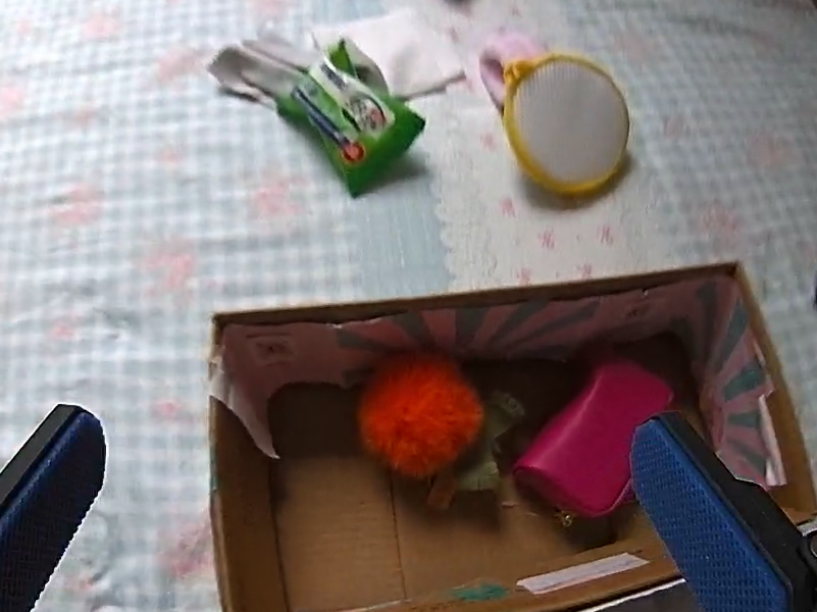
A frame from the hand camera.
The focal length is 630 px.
The orange pom-pom doesn't move. Which way, right or left, does the pink pouch need to travel in the image to reach it? left
From this view, does the orange pom-pom appear narrower than 10 centimetres? (yes/no) Yes
